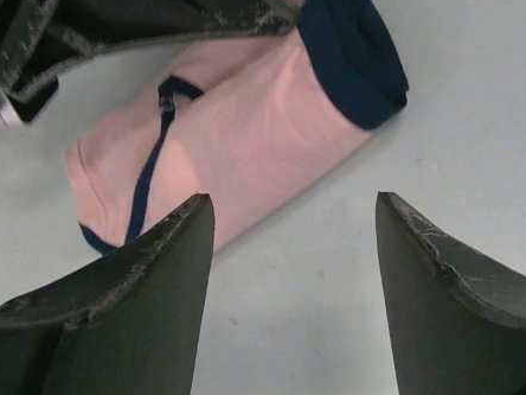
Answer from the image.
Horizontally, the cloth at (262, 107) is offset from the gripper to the left.
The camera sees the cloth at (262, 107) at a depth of 0.219 meters.
